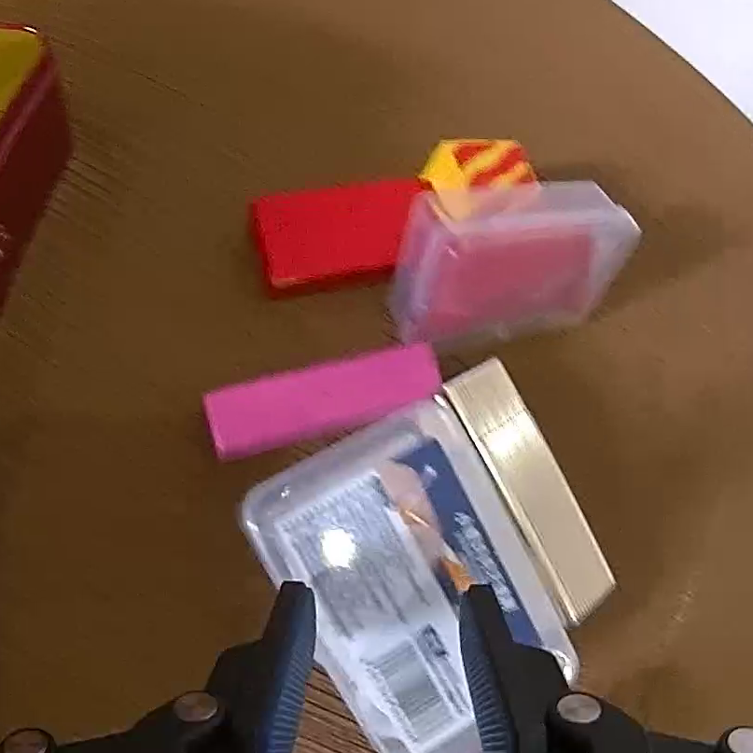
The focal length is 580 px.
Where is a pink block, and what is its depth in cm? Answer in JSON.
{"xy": [321, 398], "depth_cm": 14.3}
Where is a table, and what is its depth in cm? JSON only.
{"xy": [209, 34], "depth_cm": 18.2}
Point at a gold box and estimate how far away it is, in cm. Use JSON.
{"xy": [531, 492], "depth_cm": 15.8}
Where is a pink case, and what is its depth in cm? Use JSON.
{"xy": [517, 268], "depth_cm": 15.7}
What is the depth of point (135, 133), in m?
0.169
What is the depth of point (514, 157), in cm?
17.3
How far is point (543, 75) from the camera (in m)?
0.225
